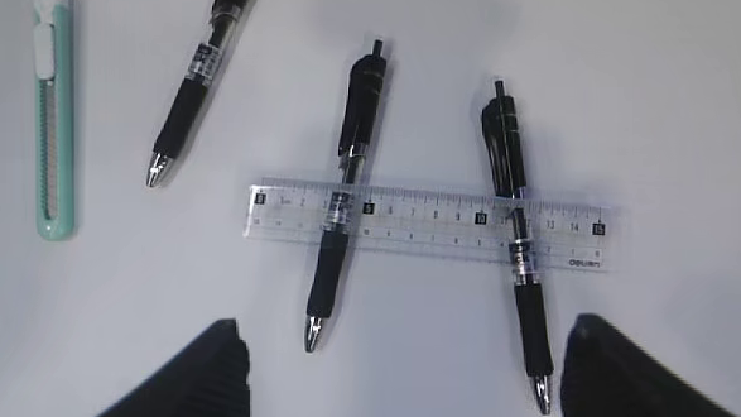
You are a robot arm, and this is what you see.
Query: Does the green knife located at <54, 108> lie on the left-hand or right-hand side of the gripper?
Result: Left.
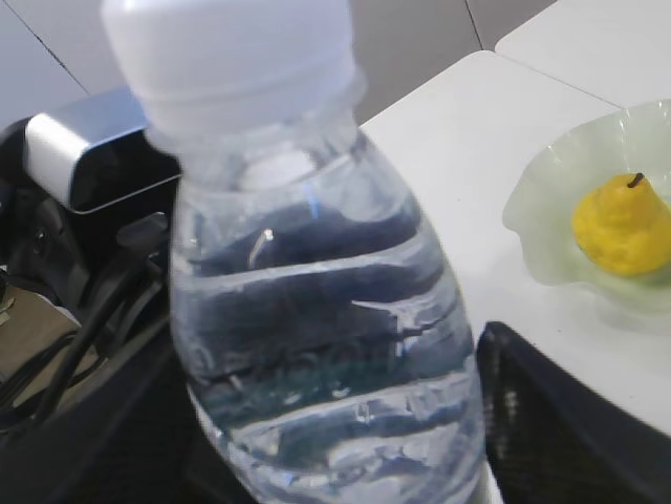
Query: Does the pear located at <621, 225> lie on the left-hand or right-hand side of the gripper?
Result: Right.
